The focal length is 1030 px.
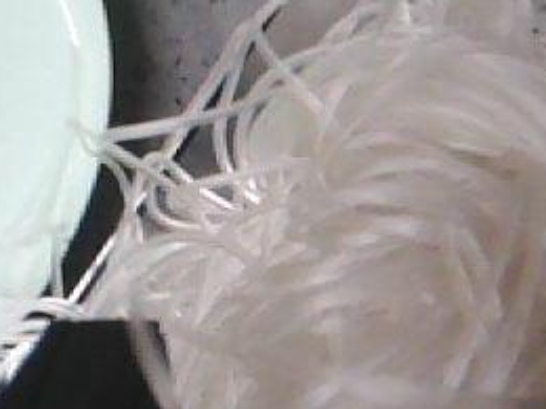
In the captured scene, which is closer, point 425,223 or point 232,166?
point 425,223

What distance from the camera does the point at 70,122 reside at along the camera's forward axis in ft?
0.810

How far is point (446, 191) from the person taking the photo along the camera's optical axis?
15.1 centimetres

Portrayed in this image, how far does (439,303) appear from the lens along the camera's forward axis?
5.64 inches

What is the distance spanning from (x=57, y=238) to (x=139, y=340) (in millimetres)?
137

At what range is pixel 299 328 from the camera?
150 millimetres

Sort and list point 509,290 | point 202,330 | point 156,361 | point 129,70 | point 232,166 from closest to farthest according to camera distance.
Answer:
1. point 156,361
2. point 509,290
3. point 202,330
4. point 232,166
5. point 129,70

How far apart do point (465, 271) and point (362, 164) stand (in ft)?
0.083

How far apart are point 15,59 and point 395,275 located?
14.8cm

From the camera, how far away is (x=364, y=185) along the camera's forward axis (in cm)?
15.6

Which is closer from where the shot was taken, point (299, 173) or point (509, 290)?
point (509, 290)

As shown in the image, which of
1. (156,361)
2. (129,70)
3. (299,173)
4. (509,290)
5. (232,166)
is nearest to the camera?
(156,361)

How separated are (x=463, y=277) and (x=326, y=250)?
0.021 m

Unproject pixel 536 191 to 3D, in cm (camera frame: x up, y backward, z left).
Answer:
(0.2, -15.0, -3.9)

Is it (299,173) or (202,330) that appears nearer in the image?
(202,330)

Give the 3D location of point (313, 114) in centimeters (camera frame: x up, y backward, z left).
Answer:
(1.6, -18.6, -0.7)

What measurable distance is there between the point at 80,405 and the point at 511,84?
8.9 cm

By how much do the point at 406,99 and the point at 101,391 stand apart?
0.081 metres

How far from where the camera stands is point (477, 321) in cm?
13.9

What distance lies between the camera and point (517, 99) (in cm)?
15.5

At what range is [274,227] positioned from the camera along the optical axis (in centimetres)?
17.0

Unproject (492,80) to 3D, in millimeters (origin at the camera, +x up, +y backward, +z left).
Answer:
(19, -156, -34)

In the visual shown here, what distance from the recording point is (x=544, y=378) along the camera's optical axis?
13.7 cm
